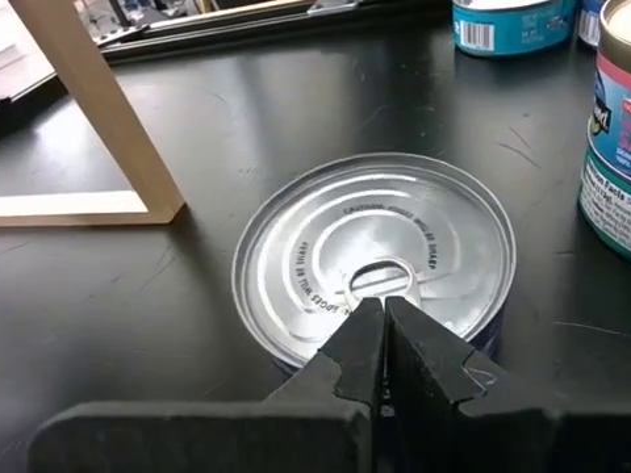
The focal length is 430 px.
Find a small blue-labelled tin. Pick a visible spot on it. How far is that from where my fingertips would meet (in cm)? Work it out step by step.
Where the fingertips would meet: pixel (385, 314), depth ≈ 11.0 cm
Small blue-labelled tin: pixel (501, 26), depth ≈ 27.9 cm
Ahead = object depth − fingertip depth = 27.9 − 11.0 = 16.9 cm
Right of the fingertips ≈ 9.3 cm
Down from the fingertips ≈ -16.0 cm
Distance = √(ahead² + right² + down²) = √(16.9² + 9.3² + (-16.0)²) = 25.1 cm
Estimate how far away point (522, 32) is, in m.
0.279
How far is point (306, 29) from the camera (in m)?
0.412
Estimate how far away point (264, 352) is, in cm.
14.7
